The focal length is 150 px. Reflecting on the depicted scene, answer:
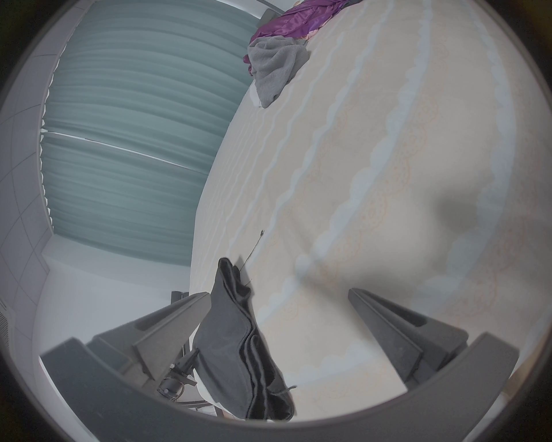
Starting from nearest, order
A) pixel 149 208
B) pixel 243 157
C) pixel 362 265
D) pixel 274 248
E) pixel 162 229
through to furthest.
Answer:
1. pixel 362 265
2. pixel 274 248
3. pixel 243 157
4. pixel 149 208
5. pixel 162 229

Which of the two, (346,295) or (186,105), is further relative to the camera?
(186,105)

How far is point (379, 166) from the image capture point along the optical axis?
8.6cm

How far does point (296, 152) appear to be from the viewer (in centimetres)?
17.2

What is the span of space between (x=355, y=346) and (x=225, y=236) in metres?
0.304

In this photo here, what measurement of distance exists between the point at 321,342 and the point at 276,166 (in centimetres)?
20.6

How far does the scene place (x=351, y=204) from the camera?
0.330 feet

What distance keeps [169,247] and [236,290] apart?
2.282 m

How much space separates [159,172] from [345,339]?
1837 mm

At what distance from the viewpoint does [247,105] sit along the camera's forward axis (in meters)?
0.590

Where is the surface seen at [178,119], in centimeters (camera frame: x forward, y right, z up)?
(106.2, -89.7, 94.3)

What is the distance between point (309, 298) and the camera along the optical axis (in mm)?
111

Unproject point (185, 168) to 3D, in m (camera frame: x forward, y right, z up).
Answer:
(1.367, -0.940, 0.554)

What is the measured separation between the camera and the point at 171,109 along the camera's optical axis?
976 millimetres

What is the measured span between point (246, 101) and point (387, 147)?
0.881 m

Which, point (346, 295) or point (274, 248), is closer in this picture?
point (346, 295)

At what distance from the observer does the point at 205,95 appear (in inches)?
40.14

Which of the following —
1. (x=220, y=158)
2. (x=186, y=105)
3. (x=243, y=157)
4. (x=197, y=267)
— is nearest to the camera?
(x=243, y=157)

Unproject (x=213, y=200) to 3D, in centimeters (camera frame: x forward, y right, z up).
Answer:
(58.7, -25.6, 8.6)

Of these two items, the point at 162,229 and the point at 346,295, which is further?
the point at 162,229

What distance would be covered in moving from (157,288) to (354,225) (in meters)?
2.509

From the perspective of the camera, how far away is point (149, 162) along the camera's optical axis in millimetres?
1175

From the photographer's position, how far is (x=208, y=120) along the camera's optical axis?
1.176 meters
